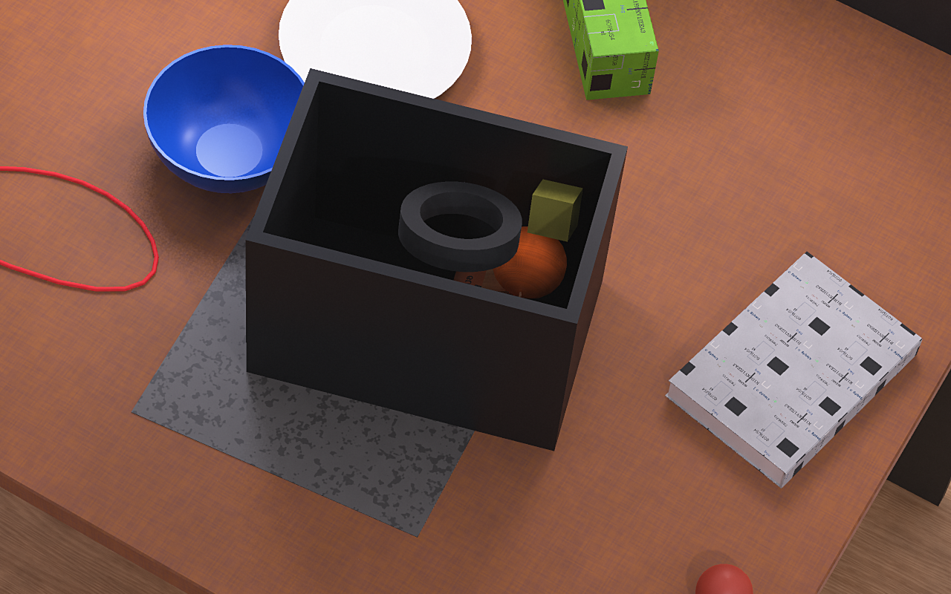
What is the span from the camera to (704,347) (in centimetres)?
258.8

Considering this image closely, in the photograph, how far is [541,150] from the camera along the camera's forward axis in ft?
8.167

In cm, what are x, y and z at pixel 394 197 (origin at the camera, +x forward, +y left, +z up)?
(261.0, 7.8, 9.5)

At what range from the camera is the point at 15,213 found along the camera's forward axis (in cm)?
265.5

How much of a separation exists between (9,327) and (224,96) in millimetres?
331

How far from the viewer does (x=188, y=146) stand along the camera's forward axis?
270.4 centimetres

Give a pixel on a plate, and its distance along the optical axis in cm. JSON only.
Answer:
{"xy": [379, 41], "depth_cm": 279.7}

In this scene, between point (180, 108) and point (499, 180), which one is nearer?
point (499, 180)

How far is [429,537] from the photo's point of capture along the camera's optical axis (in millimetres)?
2488

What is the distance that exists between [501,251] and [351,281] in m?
0.142

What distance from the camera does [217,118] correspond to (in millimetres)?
2726

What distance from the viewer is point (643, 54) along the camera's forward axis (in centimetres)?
272.9

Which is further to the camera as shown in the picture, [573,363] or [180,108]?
[180,108]

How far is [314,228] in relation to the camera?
8.739 ft

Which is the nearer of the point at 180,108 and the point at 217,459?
the point at 217,459

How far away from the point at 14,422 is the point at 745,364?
2.254 feet

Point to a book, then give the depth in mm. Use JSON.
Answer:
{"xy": [793, 368], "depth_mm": 2582}

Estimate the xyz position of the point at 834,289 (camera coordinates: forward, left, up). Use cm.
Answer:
(263.6, -34.7, 0.8)

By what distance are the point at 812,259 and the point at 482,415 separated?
0.375 metres
